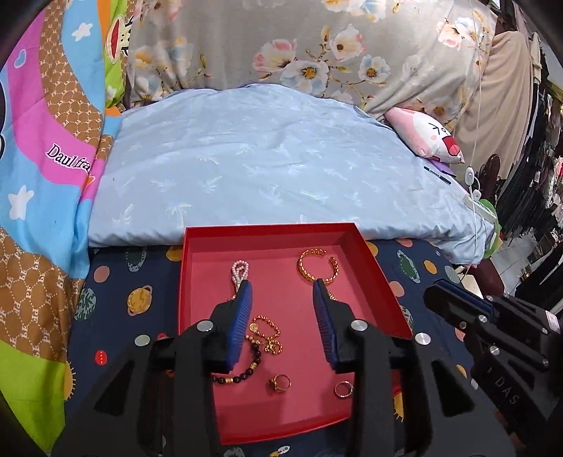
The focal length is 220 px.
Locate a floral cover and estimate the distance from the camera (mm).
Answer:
(317, 45), 672 mm

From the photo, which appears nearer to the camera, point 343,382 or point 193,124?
point 343,382

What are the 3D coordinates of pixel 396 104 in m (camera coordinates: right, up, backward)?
(0.594, 0.642, -0.872)

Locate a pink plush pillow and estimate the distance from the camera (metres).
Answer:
(429, 136), 0.746 metres

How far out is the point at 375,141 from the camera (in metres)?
0.748

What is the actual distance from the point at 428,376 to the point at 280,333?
0.203 m

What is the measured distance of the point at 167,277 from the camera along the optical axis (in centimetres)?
24.9

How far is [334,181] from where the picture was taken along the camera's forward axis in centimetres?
42.3

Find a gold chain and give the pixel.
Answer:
(267, 333)

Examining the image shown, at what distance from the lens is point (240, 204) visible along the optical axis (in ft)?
1.054

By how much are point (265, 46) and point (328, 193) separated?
0.760 metres

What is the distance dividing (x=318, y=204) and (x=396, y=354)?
0.306m

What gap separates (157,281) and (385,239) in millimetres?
378

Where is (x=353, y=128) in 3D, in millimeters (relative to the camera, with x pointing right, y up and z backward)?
(288, 402, -776)

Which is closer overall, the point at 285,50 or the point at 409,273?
the point at 409,273

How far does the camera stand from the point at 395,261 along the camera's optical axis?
34.0cm

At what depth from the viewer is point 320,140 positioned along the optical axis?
1.925 ft

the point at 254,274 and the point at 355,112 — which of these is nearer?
the point at 254,274

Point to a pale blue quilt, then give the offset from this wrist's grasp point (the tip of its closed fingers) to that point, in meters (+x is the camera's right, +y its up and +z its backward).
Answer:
(273, 168), offset (-0.015, 0.153, -0.282)

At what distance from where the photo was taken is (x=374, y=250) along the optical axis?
348 mm

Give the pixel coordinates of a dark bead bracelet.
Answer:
[256,354]

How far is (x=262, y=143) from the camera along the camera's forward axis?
488mm

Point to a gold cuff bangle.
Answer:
(317, 269)
